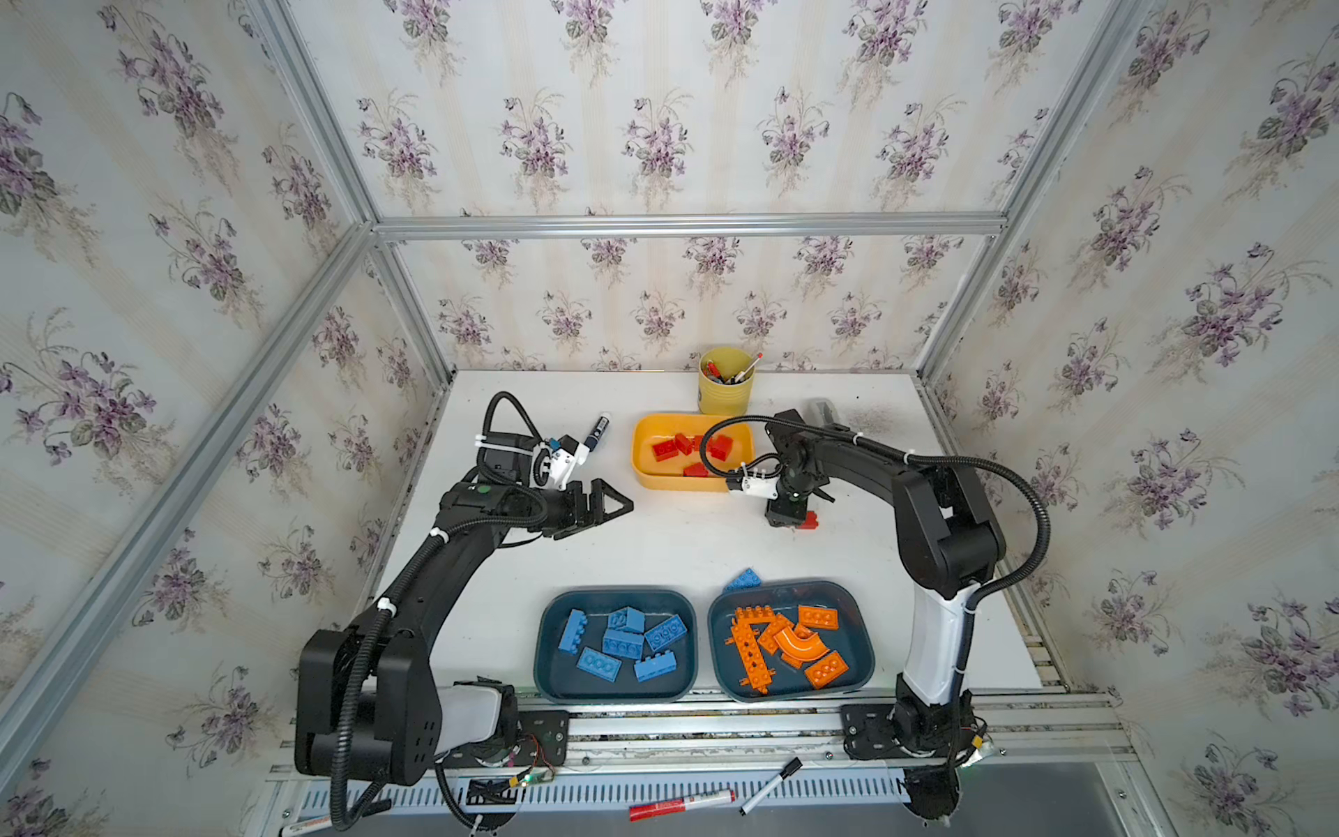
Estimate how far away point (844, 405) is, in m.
1.168
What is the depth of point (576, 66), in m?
0.808
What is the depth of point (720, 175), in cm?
94.5
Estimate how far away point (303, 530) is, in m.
0.801
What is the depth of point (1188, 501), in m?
0.677
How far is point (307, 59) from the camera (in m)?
0.767
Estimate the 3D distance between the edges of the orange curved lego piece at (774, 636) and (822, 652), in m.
0.079
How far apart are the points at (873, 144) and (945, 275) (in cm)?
34.5
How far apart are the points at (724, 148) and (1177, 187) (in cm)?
65.6
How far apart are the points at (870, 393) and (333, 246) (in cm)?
114.2
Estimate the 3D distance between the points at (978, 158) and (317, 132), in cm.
112.7
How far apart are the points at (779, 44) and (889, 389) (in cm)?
76.3
